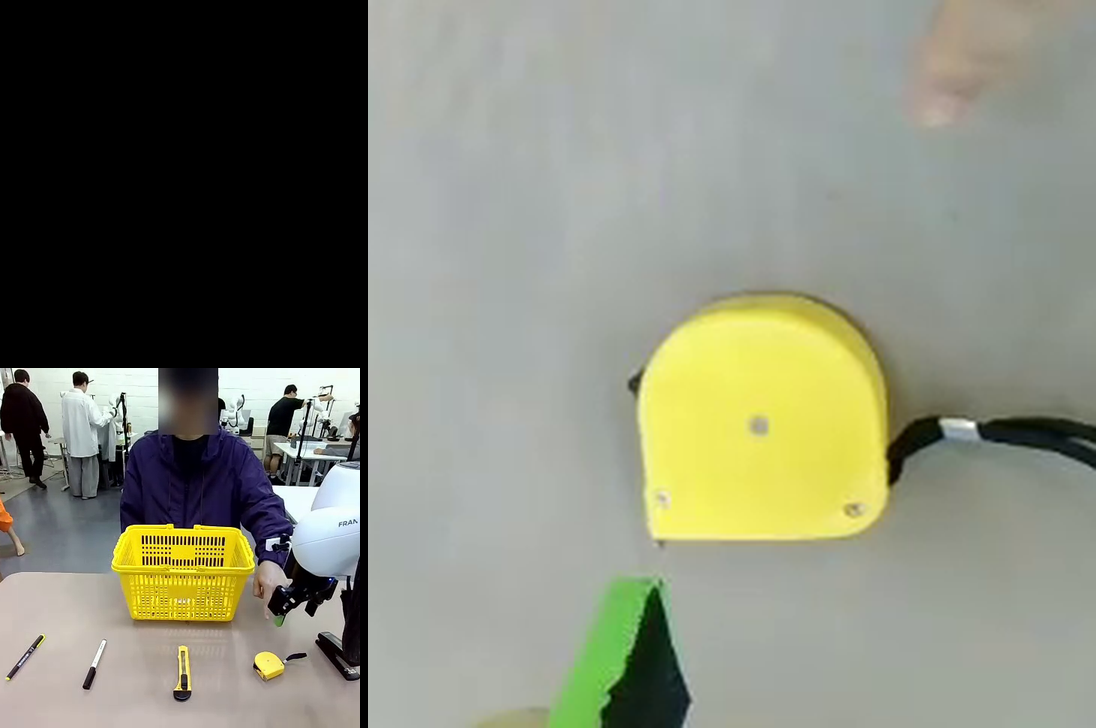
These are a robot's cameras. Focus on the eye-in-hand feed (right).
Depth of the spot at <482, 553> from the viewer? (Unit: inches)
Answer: 12.2
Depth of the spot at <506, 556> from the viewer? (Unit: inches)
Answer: 12.1
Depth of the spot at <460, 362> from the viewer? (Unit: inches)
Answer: 11.5
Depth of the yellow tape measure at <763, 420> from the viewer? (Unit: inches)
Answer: 10.0
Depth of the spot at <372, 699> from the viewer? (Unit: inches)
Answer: 13.3
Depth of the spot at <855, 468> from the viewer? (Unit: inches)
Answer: 10.0
